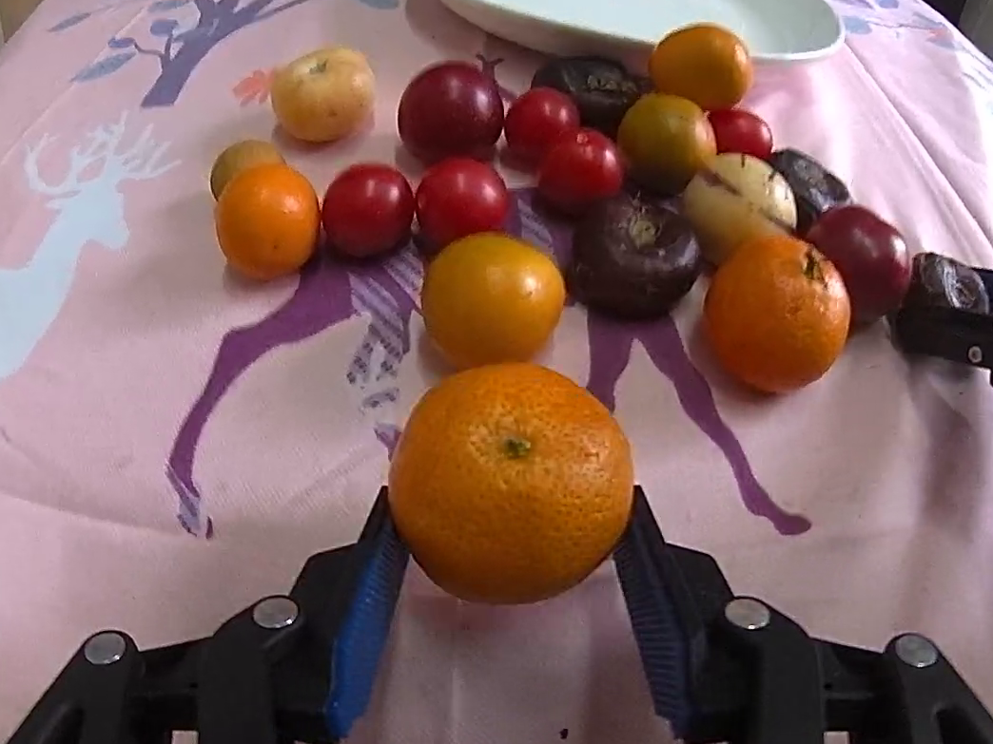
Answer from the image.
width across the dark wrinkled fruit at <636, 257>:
3.9 cm
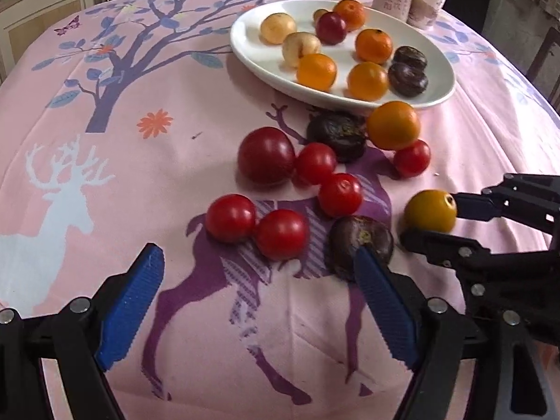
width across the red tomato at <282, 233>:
3.1 cm
